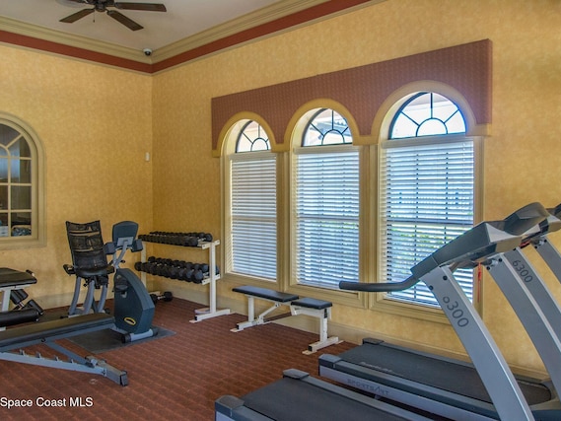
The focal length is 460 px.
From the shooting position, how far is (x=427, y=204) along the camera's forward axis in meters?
4.25

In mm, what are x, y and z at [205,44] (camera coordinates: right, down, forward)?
(-1040, -2301, 6310)

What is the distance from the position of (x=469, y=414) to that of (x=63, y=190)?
567 cm

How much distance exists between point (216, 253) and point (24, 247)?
252 cm

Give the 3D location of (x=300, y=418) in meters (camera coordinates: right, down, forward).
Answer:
(0.12, 1.24, 2.70)

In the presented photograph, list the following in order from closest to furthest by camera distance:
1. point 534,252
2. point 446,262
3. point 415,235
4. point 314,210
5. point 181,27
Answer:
1. point 446,262
2. point 534,252
3. point 415,235
4. point 314,210
5. point 181,27

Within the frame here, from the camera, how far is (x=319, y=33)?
16.3ft

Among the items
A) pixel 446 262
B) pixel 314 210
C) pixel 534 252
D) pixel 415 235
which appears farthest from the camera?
pixel 314 210

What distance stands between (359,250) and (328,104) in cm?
160

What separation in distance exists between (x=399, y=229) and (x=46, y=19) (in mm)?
5074

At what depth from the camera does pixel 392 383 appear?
3.21 metres

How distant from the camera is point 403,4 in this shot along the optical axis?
170 inches

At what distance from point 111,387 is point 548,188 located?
3.82 meters

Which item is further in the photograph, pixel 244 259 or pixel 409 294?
pixel 244 259

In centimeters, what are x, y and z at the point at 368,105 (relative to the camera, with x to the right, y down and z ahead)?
(88, -104, 455)

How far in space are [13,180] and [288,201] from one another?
3.64 meters

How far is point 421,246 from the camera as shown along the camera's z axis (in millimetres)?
4275

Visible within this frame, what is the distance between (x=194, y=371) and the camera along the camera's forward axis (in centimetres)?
405

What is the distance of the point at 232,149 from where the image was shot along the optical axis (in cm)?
615

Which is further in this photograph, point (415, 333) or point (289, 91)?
point (289, 91)

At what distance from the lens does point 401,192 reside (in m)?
4.43

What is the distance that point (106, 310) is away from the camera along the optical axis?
20.2 feet

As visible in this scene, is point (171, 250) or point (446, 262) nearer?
point (446, 262)
